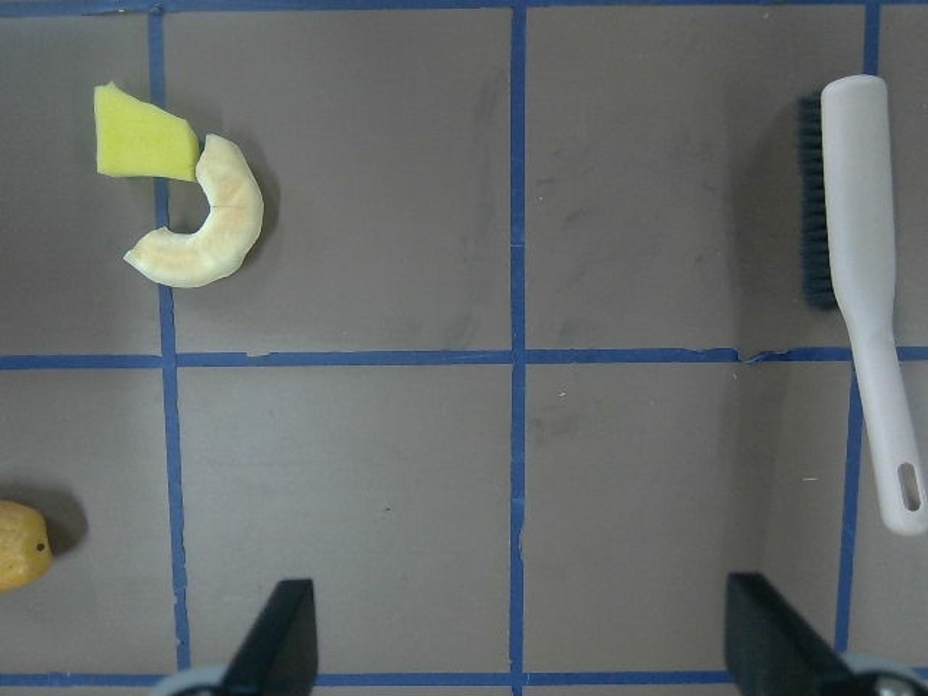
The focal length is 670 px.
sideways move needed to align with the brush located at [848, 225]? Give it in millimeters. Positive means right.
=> 217
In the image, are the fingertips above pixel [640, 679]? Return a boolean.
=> true
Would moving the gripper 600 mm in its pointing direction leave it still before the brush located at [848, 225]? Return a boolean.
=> false
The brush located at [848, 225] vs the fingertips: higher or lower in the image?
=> higher
